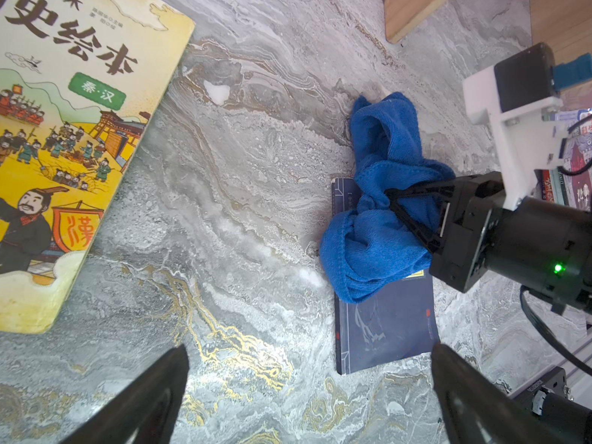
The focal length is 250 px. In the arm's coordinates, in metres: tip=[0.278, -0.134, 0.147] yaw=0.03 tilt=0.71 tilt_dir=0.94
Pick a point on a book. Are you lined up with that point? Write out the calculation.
Book: at (63, 65)
Spot straight below the gripper: (235, 289)
Error right in the picture: about -0.118 m
Error up in the picture: about 0.152 m
Picture right, in the arm's axes = (cos(yaw), sin(yaw)) = (cos(0.03), sin(0.03)) = (1.000, 0.030)
Picture up, in the arm's axes = (-sin(yaw), cos(yaw)) = (-0.030, 1.000)
Move = error right * picture right + error up * picture up = -0.118 * (1.000, 0.030) + 0.152 * (-0.030, 1.000) = (-0.123, 0.148) m
Target = tip + move = (0.278, -0.134) + (-0.123, 0.148) = (0.155, 0.014) m
Distance to move = sqrt((-0.123)^2 + 0.148^2) = 0.192 m
Lined up (within 0.02 m)? 0.192 >= 0.02, so no
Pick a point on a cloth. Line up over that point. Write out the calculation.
Cloth: at (373, 252)
Spot straight below the gripper: (235, 289)
Error right in the picture: about 0.108 m
Error up in the picture: about 0.028 m
Picture right, in the arm's axes = (cos(yaw), sin(yaw)) = (cos(0.03), sin(0.03)) = (1.000, 0.030)
Picture up, in the arm's axes = (-sin(yaw), cos(yaw)) = (-0.030, 1.000)
Move = error right * picture right + error up * picture up = 0.108 * (1.000, 0.030) + 0.028 * (-0.030, 1.000) = (0.107, 0.031) m
Target = tip + move = (0.278, -0.134) + (0.107, 0.031) = (0.385, -0.103) m
Distance to move = sqrt(0.107^2 + 0.031^2) = 0.111 m
Already lined up (within 0.02 m)? 0.111 >= 0.02, so no
